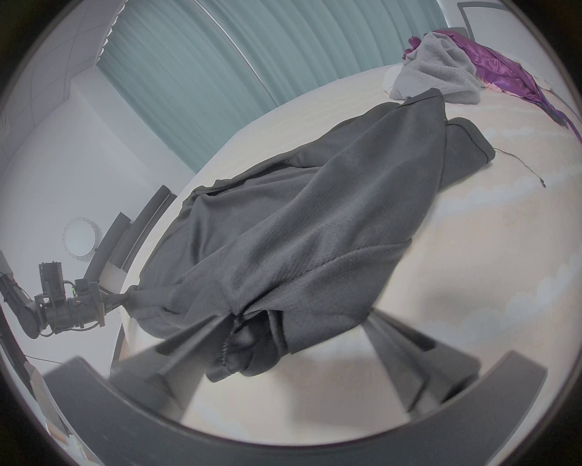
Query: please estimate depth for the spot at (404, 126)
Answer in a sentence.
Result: In camera coordinates, the spot at (404, 126) has a depth of 0.099 meters.
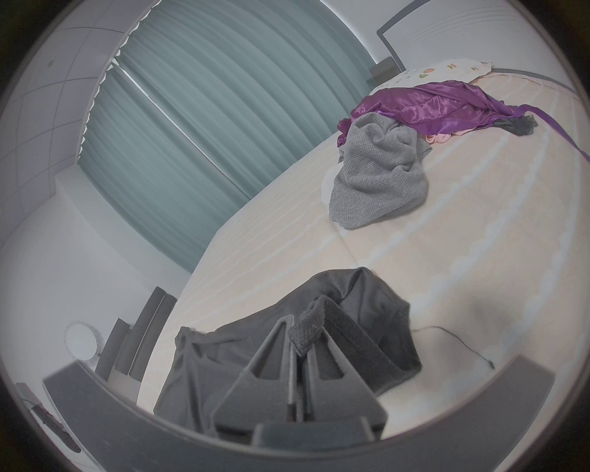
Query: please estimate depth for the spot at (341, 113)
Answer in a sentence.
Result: In camera coordinates, the spot at (341, 113) has a depth of 1.112 meters.
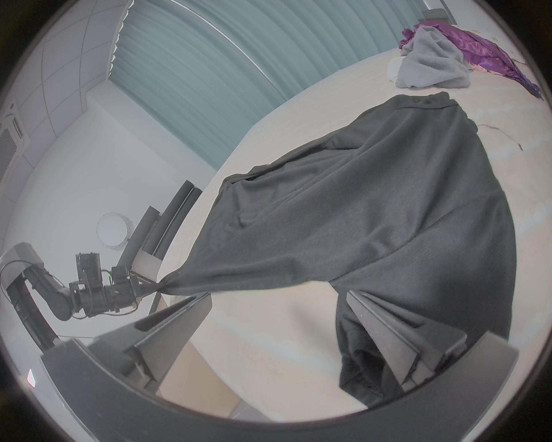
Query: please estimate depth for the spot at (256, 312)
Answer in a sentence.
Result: In camera coordinates, the spot at (256, 312) has a depth of 0.150 meters.
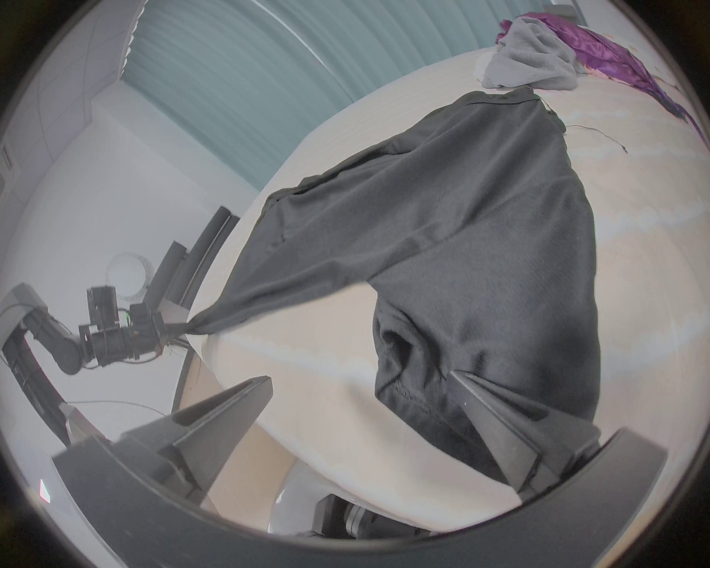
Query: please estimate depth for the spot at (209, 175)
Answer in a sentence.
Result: In camera coordinates, the spot at (209, 175) has a depth of 1.681 meters.
